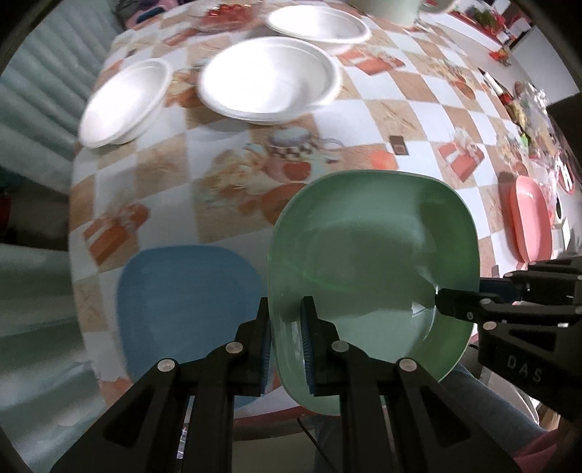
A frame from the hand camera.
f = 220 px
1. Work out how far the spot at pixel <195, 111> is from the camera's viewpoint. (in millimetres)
189
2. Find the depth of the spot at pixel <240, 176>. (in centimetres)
18.3
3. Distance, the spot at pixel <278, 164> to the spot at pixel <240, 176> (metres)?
0.034
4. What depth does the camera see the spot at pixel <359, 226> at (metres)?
0.128
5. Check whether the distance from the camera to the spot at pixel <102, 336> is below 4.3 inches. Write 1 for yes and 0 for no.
0
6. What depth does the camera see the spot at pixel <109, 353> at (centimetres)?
16.4
